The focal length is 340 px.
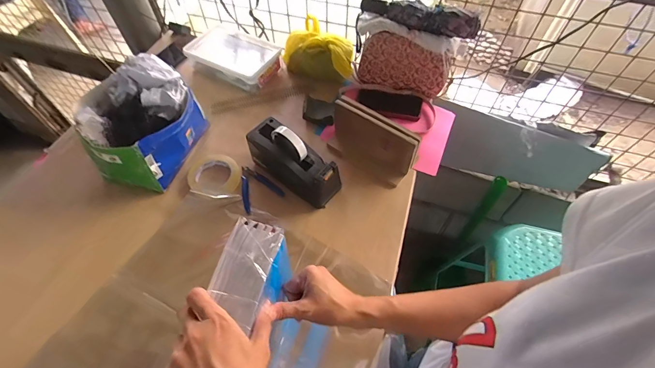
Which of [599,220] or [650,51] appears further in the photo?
[650,51]

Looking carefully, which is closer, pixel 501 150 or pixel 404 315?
pixel 404 315

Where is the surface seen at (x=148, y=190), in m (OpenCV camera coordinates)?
(-0.397, 0.014, 0.744)

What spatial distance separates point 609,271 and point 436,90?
2.483ft

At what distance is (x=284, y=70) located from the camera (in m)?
1.00

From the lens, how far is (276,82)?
1.01 meters

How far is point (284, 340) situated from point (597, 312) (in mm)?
474

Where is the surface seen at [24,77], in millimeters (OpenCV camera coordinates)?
(-1619, -568, 1793)

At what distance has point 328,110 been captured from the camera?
0.84 m

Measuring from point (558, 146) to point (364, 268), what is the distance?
0.76 m

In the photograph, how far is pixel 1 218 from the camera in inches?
28.20

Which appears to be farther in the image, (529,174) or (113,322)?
(529,174)

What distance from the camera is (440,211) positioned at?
4.658ft

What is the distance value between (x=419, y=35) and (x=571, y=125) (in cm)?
59.2

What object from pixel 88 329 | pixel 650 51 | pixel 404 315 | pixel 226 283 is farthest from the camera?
pixel 650 51

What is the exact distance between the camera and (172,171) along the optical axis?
0.73m

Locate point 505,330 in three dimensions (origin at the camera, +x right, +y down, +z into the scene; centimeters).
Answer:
(12.7, 10.4, 23.9)

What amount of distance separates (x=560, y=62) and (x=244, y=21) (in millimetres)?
893

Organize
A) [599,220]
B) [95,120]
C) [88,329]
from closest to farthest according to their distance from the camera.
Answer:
[599,220]
[88,329]
[95,120]

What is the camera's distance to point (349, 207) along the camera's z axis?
2.359ft

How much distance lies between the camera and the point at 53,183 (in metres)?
0.75

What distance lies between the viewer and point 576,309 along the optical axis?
0.21 metres

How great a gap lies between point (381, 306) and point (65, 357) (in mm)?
535
